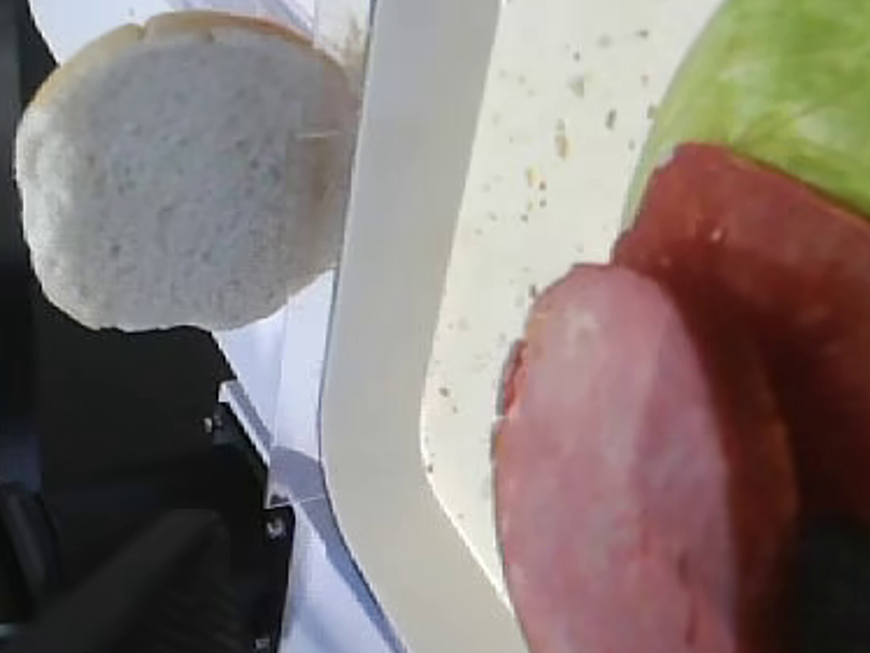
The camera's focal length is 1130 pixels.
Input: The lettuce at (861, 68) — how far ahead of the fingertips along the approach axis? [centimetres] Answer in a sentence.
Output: The remaining forward travel before the fingers are even with the lettuce at (861, 68) is 2.9 cm.
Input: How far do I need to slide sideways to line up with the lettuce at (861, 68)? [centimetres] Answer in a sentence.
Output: I need to move sideways to line up with the lettuce at (861, 68), and the move is 4.1 cm to the right.
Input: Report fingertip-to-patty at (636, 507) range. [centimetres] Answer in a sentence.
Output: The Euclidean distance from the gripper fingertips to the patty at (636, 507) is 1.3 cm.
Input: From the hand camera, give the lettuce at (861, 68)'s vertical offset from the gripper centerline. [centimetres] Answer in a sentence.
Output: To line the gripper up with the lettuce at (861, 68) in its own frame, it must move 4.3 cm up.
